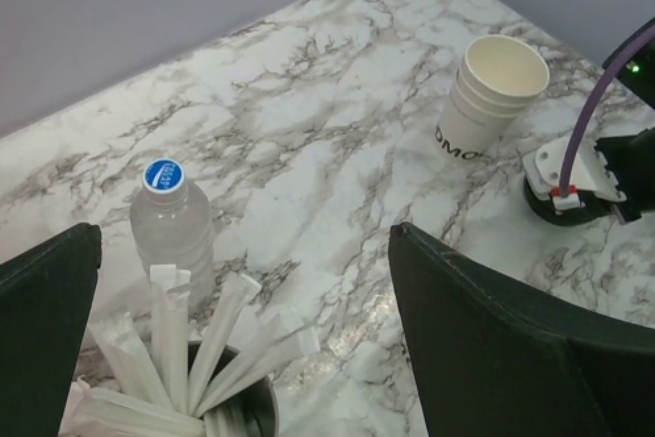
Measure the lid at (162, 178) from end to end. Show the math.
True size ≈ 2.8 cm
Edges: (144, 178), (184, 178)
Size in the image = 184 - 144 = 40 px
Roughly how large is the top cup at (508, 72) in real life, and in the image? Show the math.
True size ≈ 8.6 cm
Edges: (467, 51), (544, 90)
Size in the image = sqrt((544 - 467)^2 + (90 - 51)^2) = 86 px
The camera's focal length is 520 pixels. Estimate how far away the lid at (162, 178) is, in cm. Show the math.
Distance from the camera = focal length * true size / size in the image = 520 * 2.8 / 40 = 36.4 cm
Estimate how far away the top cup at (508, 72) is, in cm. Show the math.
Distance from the camera = focal length * true size / size in the image = 520 * 8.6 / 86 = 52.0 cm
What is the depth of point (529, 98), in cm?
51.5
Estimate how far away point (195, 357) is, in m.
0.35
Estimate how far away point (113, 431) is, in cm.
27.9
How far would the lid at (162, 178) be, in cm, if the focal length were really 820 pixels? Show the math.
Distance from the camera = focal length * true size / size in the image = 820 * 2.8 / 40 = 57.4 cm
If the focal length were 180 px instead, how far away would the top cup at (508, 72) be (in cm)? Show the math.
Distance from the camera = focal length * true size / size in the image = 180 * 8.6 / 86 = 18.0 cm
